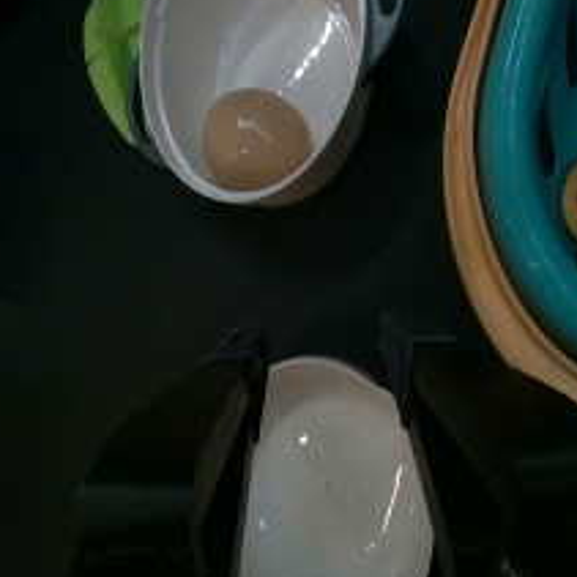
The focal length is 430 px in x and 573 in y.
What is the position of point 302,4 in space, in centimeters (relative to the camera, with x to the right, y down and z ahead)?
(0.8, -12.7, 25.3)

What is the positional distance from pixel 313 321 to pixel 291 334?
1.5 cm

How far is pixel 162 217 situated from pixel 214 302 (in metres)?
0.061

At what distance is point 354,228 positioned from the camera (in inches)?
9.64

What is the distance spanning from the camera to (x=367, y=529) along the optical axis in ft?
0.749

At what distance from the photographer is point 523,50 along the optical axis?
9.3 cm

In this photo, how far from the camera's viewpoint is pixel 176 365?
0.950 feet

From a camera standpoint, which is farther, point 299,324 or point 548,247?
point 299,324

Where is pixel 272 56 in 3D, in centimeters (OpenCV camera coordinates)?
(-1.0, -10.6, 26.0)

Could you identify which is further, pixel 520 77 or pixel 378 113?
pixel 378 113

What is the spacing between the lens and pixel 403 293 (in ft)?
0.766

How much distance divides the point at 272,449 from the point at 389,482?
2.66 inches

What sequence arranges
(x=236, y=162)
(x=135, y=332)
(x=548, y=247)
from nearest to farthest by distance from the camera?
(x=548, y=247) < (x=236, y=162) < (x=135, y=332)

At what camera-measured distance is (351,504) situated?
23.2 cm

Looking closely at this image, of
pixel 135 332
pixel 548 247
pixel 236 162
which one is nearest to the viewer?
pixel 548 247

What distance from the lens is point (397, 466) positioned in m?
0.222

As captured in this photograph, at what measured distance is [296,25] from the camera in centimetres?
25.5

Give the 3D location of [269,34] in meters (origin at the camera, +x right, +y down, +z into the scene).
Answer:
(-0.012, -0.116, 0.260)

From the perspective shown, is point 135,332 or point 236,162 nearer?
point 236,162

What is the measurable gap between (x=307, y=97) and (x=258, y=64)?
3.6cm

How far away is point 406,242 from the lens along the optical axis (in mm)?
234

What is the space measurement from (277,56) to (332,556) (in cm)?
21.9

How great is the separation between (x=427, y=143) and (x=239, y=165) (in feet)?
0.336
